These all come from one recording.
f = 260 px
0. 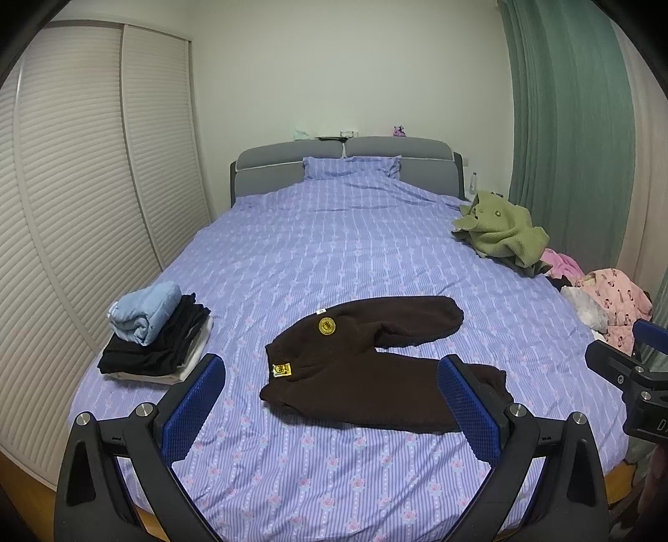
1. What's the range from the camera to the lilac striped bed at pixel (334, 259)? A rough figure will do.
929 mm
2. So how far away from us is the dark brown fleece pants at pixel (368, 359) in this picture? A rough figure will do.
529 mm
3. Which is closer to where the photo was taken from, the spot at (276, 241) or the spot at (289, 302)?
The spot at (289, 302)
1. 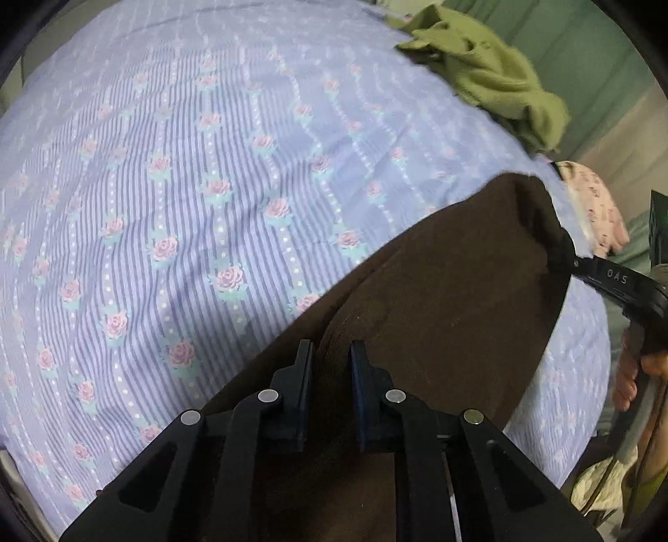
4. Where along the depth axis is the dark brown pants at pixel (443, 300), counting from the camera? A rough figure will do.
171 mm
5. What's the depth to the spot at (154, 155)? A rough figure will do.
176 mm
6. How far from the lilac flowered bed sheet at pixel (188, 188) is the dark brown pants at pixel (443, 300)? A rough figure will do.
216 mm
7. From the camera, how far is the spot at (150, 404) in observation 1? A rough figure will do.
132 mm
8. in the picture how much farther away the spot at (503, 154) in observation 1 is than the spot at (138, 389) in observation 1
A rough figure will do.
218 mm
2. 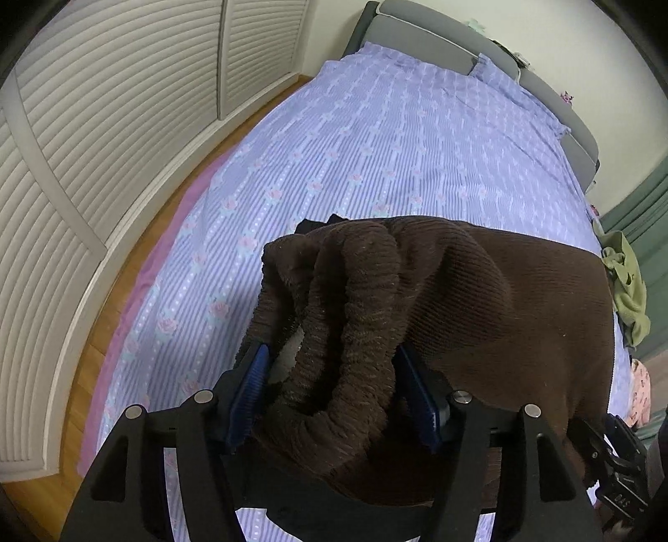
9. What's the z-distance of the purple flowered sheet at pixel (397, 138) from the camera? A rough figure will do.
481 mm
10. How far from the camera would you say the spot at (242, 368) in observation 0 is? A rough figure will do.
561 mm
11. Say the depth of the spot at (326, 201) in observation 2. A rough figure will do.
358 mm
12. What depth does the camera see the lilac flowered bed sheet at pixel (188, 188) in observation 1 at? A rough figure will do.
178 mm
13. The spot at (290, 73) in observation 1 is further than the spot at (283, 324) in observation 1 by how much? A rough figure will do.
77 mm
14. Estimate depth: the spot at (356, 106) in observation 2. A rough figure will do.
505 mm
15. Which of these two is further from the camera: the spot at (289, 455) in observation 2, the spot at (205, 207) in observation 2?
The spot at (205, 207) in observation 2
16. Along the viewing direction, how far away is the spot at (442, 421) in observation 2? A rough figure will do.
72 mm
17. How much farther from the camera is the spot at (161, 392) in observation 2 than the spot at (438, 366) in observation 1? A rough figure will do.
52 mm
